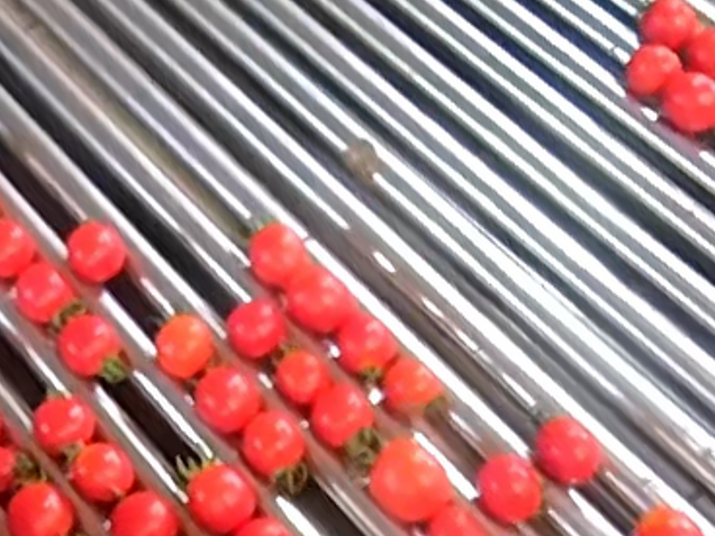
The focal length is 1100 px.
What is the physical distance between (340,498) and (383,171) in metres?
0.18

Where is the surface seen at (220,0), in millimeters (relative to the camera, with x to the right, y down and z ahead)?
(-78, -153, 636)

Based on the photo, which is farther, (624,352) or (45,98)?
(45,98)

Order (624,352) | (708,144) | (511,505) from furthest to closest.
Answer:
(708,144), (624,352), (511,505)

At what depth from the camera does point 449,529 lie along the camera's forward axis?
17.97 inches

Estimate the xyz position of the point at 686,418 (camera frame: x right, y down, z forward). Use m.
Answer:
(0.149, 0.068, 0.492)

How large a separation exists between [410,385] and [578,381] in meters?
0.08

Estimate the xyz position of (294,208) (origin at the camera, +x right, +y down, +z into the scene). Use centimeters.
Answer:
(-3.2, -3.0, 56.4)

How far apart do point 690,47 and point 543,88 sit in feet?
0.26

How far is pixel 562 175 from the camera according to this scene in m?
0.57

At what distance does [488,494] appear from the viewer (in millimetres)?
466

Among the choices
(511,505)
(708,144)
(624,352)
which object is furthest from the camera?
(708,144)

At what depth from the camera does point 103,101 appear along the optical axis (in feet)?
1.99

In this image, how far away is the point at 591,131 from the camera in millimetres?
581

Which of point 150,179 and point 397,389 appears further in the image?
point 150,179

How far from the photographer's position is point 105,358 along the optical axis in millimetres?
508

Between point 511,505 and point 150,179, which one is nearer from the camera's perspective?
point 511,505

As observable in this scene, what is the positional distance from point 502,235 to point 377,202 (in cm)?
6.6

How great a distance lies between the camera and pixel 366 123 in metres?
0.59

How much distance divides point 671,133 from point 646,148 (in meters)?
0.01

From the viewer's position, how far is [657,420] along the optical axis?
495mm

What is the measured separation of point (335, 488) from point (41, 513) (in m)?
0.12

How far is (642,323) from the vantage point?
1.712 ft
